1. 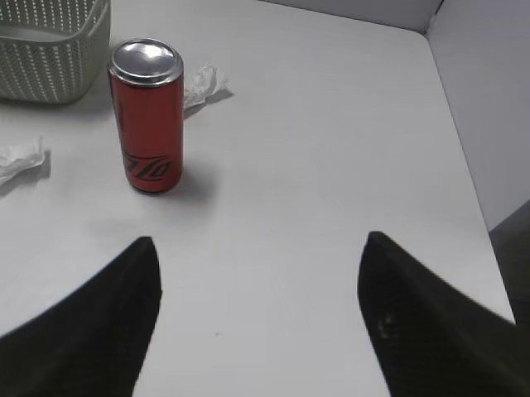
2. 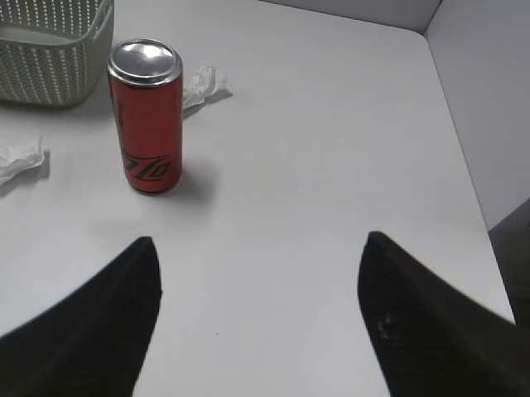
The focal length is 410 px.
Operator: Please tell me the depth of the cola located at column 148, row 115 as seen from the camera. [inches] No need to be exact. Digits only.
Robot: 12
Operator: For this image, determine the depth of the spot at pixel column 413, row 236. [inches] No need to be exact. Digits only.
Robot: 16
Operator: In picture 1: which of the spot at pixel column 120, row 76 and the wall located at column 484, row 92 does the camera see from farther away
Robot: wall located at column 484, row 92
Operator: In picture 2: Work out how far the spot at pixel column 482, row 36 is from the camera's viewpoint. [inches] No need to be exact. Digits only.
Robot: 20
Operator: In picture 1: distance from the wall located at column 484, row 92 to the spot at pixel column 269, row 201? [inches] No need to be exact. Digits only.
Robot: 12
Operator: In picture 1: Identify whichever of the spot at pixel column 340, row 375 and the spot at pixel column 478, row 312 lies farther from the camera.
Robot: spot at pixel column 340, row 375
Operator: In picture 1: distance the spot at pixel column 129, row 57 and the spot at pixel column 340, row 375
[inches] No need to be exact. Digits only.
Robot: 11
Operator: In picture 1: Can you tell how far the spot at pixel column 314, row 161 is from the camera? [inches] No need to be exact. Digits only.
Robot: 18
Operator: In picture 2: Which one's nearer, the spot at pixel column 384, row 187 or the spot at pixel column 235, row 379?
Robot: spot at pixel column 235, row 379
